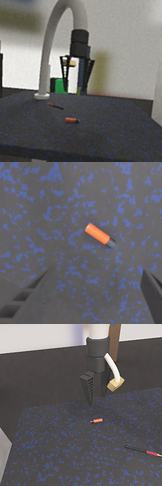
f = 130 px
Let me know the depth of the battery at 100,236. 0.196 m
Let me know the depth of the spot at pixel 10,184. 0.208 m
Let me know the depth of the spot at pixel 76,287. 0.255 m
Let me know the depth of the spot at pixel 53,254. 0.237 m
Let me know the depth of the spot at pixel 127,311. 0.258 m
